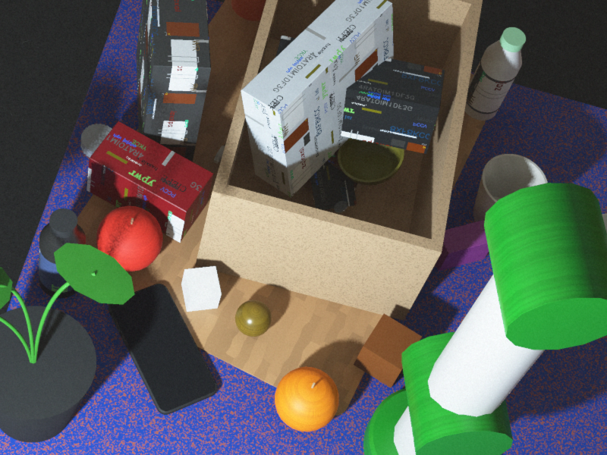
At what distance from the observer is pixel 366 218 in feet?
5.37

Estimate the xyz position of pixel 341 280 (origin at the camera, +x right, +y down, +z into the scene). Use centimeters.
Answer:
(4.4, 6.3, 152.6)

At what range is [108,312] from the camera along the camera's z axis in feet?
4.96

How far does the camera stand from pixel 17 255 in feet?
7.30

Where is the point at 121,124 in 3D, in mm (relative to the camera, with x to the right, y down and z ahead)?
(-217, -123, 1557)

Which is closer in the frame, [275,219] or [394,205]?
[275,219]

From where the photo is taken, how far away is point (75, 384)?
52.70 inches

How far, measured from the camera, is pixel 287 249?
1.49 m

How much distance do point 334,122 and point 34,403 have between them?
18.97 inches

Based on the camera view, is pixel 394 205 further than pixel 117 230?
Yes

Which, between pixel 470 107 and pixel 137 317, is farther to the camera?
pixel 470 107

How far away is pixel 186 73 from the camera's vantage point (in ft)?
4.81

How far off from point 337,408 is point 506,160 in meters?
0.40

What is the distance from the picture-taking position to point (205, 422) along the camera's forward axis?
1467mm

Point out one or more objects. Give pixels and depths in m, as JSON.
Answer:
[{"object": "phone", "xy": [163, 349], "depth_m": 1.491}, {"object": "ball", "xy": [253, 318], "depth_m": 1.496}]

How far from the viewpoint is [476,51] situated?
2.64 metres

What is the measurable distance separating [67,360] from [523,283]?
1.690 feet

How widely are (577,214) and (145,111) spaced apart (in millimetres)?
630
